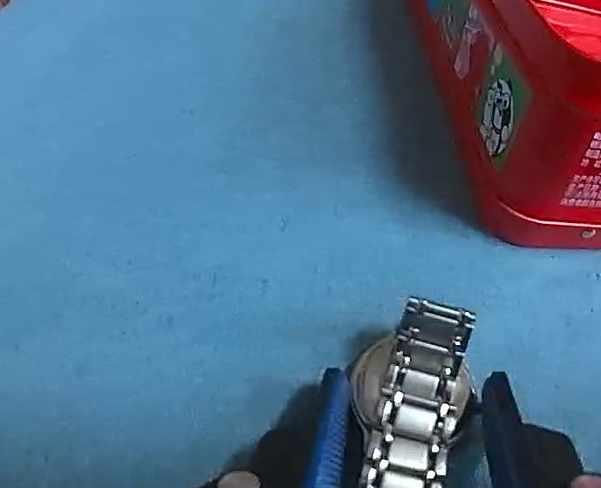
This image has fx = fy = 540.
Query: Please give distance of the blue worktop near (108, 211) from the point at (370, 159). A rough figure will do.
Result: About 4 in.
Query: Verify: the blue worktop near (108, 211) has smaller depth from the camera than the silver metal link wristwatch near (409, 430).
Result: no
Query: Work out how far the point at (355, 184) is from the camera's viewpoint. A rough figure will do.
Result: The camera is 7 in from the point at (355, 184).
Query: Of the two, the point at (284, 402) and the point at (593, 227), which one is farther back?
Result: My answer is the point at (593, 227).
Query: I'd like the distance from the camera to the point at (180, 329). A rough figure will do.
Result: About 5 in.
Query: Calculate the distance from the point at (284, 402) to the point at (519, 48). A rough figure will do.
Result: They're about 4 in apart.
